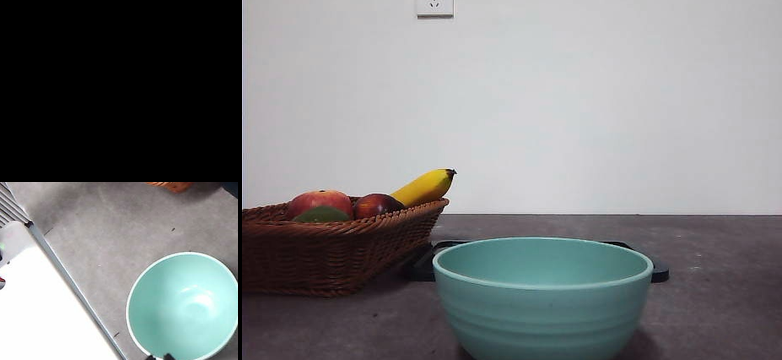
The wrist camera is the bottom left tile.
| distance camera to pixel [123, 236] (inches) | 18.0 |
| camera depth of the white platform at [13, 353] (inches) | 17.7 |
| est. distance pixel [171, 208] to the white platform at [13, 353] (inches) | 11.6 |
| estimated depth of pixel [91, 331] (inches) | 16.1 |
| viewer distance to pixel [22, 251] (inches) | 20.9 |
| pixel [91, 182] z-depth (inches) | 21.0 |
